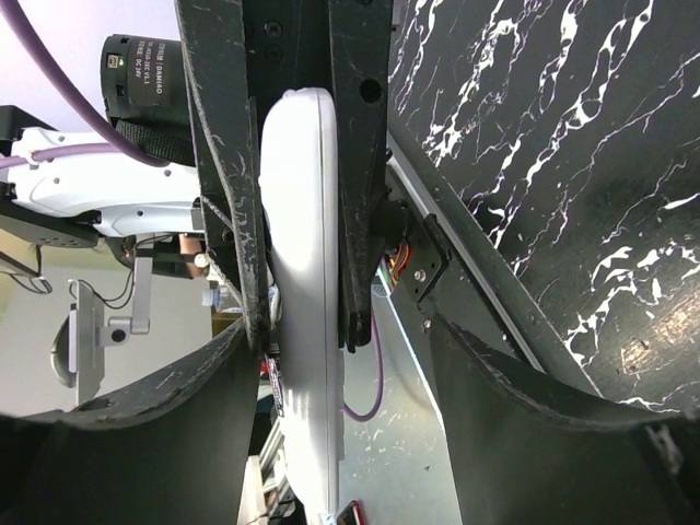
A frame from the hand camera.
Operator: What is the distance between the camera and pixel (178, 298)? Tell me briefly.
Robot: Depth: 278.3 centimetres.
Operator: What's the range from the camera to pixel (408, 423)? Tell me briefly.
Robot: Roughly 49.8 centimetres.
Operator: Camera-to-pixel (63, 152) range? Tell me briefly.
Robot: Somewhere near 32.5 centimetres.
